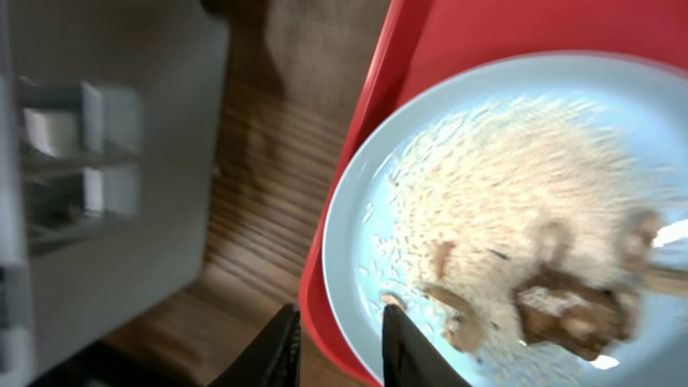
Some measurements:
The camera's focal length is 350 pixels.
### How far in front of the end effector tip, along its axis, is the red tray at <445, 36>? Measure in centimeters. Just the number.
9.6

### How far in front of the end effector tip, along its axis, is the pale blue plate at <639, 87>? Measure in centimeters. Just the number.
6.4

### The red tray at <445, 36> is the target. How far do I shift sideways and vertically to align? Measure in centimeters. Just the number. Count right and up as positive.
(+4.6, +7.0)

### lateral offset of the pale blue plate at <639, 87> from the gripper fingers? Measure in centimeters. Just the number. Count right as positive.
+11.2

